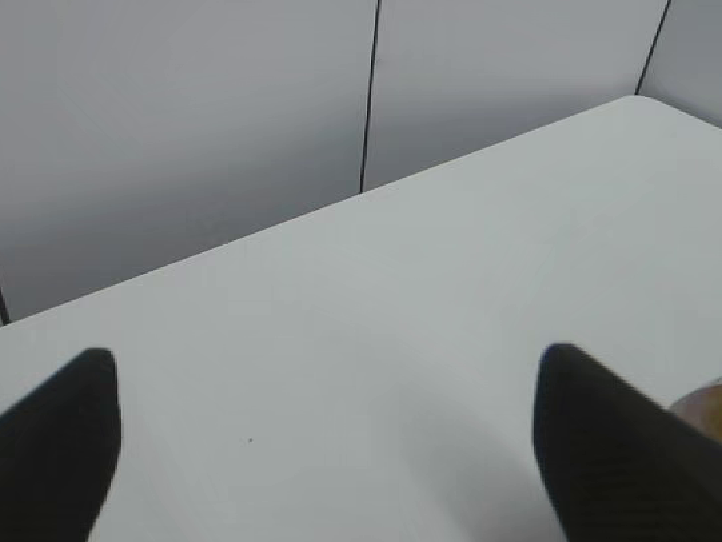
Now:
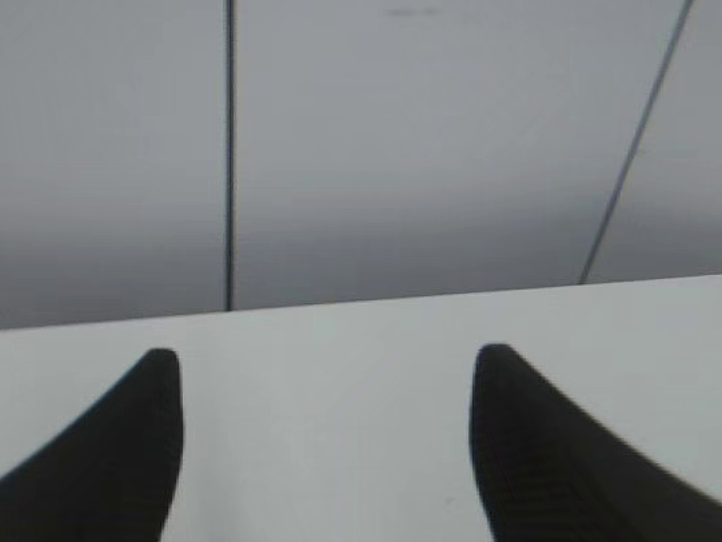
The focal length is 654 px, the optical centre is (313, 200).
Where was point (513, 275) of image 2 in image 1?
[297, 203]
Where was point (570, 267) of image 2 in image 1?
[347, 182]
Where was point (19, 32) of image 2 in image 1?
out of view
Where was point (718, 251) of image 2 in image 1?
[467, 135]
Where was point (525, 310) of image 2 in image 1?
[308, 233]
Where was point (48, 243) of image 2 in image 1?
out of view
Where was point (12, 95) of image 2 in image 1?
out of view
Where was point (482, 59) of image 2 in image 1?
out of view
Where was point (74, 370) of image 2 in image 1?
out of view
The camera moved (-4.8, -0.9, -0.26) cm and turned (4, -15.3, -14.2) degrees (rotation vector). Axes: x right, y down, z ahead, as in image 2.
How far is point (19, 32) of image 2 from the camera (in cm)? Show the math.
In image 1: out of view, so can't triangulate
Depth by eye: about 45.4 cm
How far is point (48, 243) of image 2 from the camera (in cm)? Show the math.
In image 1: out of view, so can't triangulate
Depth by eye: about 54.9 cm
